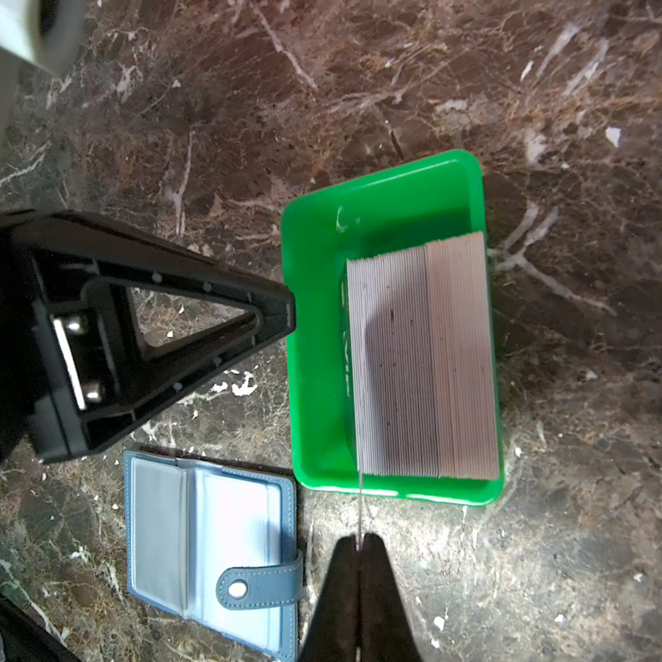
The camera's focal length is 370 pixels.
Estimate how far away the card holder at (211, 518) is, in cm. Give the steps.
Physical size ≈ 10.0 cm
Edge pixels: (204, 624), (217, 465)
Size in pixels = √((217 - 204)² + (624 - 465)²) = 160 px
Distance = focal length × physical size / size in pixels = 370 × 10.0 / 160 = 23.1 cm
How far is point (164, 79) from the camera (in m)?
0.284
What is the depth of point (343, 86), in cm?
21.6
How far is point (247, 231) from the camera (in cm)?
24.5
